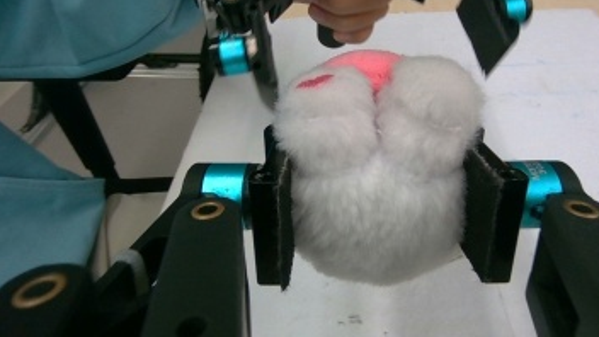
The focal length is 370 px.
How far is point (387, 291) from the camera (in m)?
0.25
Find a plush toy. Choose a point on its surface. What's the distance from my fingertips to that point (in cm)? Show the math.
Where the fingertips would meet: at (361, 153), depth: about 11.2 cm
Plush toy: at (378, 121), depth: about 9.0 cm
Ahead = object depth - fingertip depth = 9.0 - 11.2 = -2.2 cm
Right of the fingertips: about 0.3 cm
Down from the fingertips: about -0.9 cm
Distance = sqrt(ahead^2 + right^2 + down^2) = sqrt((-2.2)^2 + 0.3^2 + (-0.9)^2) = 2.4 cm
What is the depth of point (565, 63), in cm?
43.2
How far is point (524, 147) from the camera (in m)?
0.34
